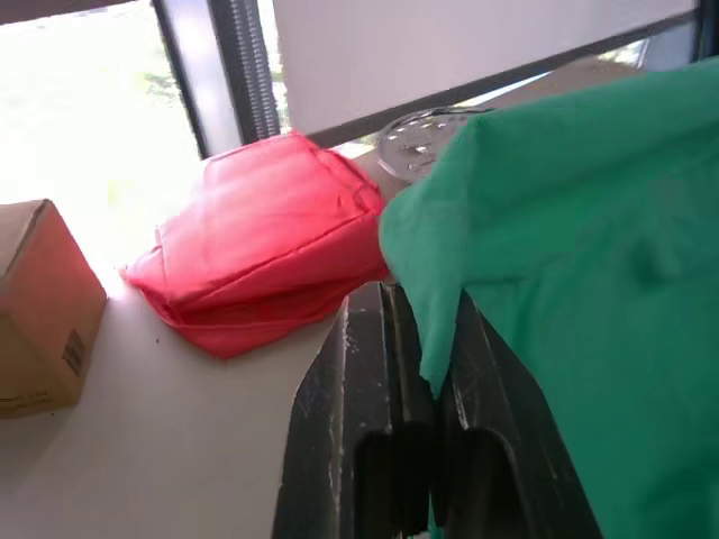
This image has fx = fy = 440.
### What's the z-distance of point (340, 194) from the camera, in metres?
around 0.408 metres

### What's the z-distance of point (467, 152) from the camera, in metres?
around 0.089 metres

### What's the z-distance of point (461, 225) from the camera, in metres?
around 0.080 metres

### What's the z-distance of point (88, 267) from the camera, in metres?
around 0.343 metres

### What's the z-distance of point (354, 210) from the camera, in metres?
around 0.381 metres

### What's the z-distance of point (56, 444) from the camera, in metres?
around 0.278 metres

